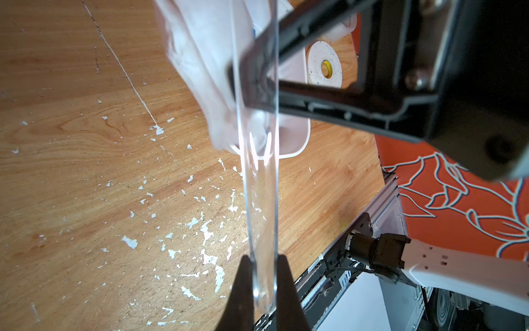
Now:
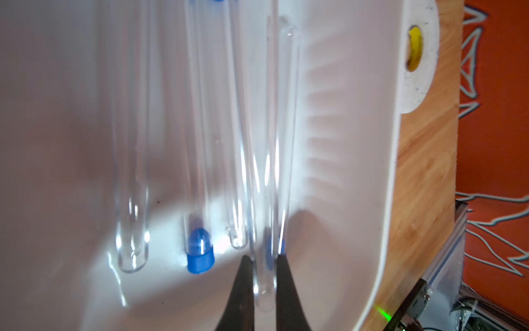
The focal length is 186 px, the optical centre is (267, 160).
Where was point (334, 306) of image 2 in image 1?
[293, 146]
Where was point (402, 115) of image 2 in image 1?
hidden
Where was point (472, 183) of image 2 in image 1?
[392, 157]
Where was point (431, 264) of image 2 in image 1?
[371, 204]
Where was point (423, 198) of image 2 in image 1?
[352, 151]
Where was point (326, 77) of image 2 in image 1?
[286, 69]
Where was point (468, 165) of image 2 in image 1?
[388, 145]
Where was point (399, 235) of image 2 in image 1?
[340, 168]
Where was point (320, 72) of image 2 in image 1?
[284, 68]
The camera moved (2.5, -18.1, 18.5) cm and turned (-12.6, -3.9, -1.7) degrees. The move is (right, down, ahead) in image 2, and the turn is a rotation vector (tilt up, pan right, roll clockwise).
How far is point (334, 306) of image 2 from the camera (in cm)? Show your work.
Match in image 1: (293, 146)
Lens distortion: small, but non-square pixels can throw off triangulation
Estimated depth ≈ 12.2 cm
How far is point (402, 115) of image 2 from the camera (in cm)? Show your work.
Match in image 1: hidden, so can't triangulate
Estimated depth ≈ 22.1 cm
